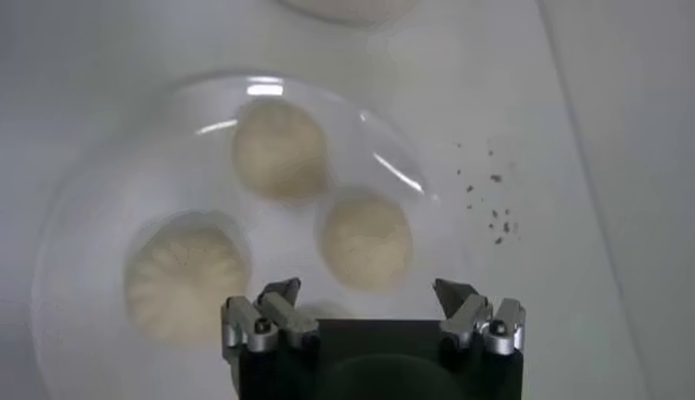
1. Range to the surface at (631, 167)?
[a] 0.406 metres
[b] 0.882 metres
a
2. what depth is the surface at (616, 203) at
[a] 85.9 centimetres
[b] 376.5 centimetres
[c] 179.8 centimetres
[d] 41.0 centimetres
d
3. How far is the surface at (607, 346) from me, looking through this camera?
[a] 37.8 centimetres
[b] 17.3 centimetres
a
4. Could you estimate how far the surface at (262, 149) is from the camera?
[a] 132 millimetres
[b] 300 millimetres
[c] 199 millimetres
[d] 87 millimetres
b
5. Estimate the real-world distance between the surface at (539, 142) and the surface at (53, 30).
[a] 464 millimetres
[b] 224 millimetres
a
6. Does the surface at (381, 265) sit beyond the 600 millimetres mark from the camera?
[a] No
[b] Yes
a
